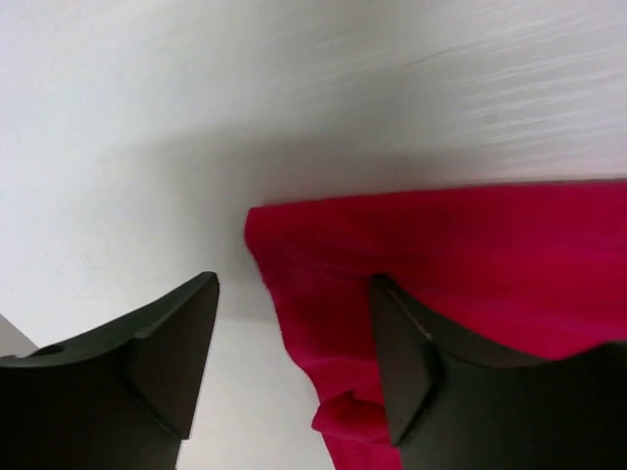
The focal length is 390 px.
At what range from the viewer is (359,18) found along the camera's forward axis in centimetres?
9.8

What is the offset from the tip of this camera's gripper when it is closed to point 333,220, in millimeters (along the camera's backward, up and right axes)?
(17, 23, 15)

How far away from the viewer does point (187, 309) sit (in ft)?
0.37

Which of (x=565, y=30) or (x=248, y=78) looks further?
(x=248, y=78)

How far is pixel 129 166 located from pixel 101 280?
76mm

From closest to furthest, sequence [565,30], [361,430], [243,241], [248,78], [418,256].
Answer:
[565,30]
[248,78]
[418,256]
[243,241]
[361,430]

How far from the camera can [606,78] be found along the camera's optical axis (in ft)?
0.32

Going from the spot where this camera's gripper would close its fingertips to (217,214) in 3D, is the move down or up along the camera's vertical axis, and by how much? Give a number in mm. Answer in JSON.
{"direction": "up", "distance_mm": 26}

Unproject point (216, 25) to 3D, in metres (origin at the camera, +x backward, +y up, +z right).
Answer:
(-0.105, 0.059, -0.025)

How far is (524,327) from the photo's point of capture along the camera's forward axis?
14.4cm

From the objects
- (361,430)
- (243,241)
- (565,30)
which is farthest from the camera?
(361,430)

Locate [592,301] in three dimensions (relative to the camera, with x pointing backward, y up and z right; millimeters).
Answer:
(-130, -21, 98)

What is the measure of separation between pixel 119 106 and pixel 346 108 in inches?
2.95

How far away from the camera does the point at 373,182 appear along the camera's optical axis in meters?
0.13

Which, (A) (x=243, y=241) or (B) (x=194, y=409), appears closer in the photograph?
(B) (x=194, y=409)

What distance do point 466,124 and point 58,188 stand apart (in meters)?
0.15

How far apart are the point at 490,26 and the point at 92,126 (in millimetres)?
127

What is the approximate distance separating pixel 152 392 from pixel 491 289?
0.11 m

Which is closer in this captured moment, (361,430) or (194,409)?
(194,409)

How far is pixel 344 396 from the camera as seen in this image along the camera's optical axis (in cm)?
19.1

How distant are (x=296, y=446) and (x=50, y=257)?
203 millimetres

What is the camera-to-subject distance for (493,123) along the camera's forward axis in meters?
0.11

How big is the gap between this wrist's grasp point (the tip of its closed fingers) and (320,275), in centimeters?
1.1

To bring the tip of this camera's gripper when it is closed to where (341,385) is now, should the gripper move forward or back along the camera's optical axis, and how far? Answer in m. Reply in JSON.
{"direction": "forward", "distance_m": 0.029}

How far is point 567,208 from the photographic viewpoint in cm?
11.6

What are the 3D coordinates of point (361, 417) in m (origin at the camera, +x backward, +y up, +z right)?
(-0.189, -0.088, 0.028)

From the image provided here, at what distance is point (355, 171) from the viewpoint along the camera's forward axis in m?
0.13
